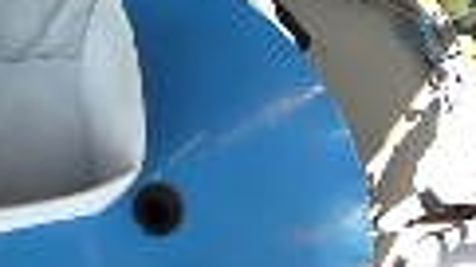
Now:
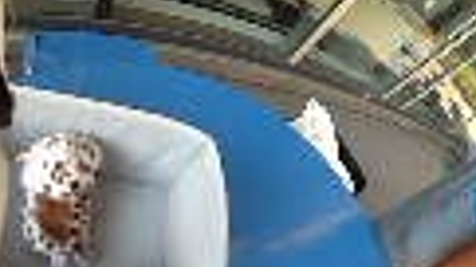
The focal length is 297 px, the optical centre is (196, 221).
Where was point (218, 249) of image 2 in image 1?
[131, 86]
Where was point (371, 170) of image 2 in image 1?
[314, 30]
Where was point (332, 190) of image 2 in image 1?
[270, 40]
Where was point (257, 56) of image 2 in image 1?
out of view
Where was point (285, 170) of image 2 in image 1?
[213, 24]
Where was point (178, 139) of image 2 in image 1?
out of view
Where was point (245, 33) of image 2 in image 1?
out of view
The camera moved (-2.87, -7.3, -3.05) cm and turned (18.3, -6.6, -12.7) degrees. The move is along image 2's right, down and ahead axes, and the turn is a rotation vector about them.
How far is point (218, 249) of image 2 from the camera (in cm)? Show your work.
Same point in image 1: (131, 86)
Lens distortion: too large to triangulate
Depth ≈ 30.3 cm
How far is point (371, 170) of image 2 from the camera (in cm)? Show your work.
Same point in image 1: (314, 30)
Lens distortion: too large to triangulate
Depth ≈ 211.1 cm
